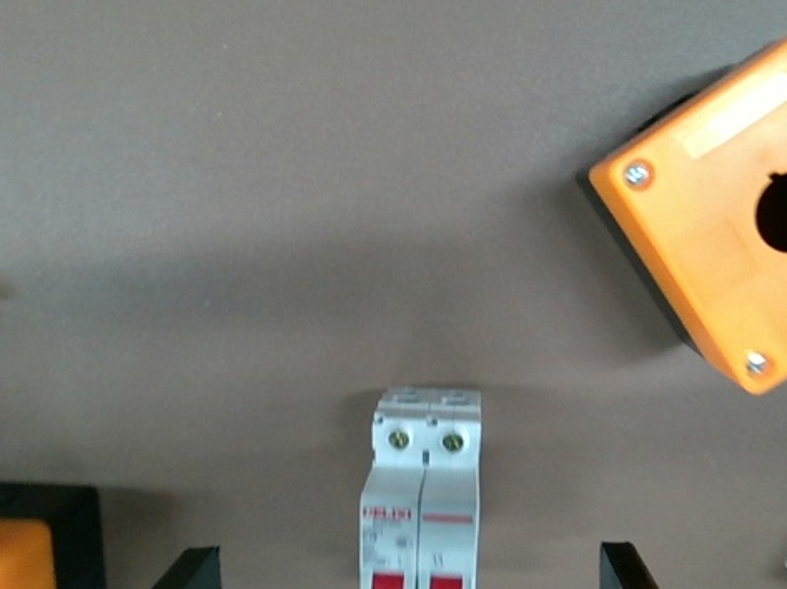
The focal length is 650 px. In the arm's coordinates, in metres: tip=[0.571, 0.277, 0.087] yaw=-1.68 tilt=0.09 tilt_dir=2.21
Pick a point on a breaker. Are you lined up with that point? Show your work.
Breaker: at (421, 490)
Going straight down, the gripper lands at: (422, 504)
Error right in the image: about -0.001 m
Error up in the image: about 0.001 m
Image right, in the arm's axes = (cos(yaw), sin(yaw)) = (cos(-1.68), sin(-1.68)) = (-0.109, -0.994)
Image up, in the arm's axes = (-sin(yaw), cos(yaw)) = (0.994, -0.109)
Move = error right * image right + error up * image up = -0.001 * (-0.109, -0.994) + 0.001 * (0.994, -0.109) = (0.001, 0.001) m
Target = tip + move = (0.571, 0.277) + (0.001, 0.001) = (0.572, 0.278) m
Distance to move = sqrt(0.001^2 + 0.001^2) = 0.001 m
Lined up (within 0.02 m)? 0.001 < 0.02, so yes
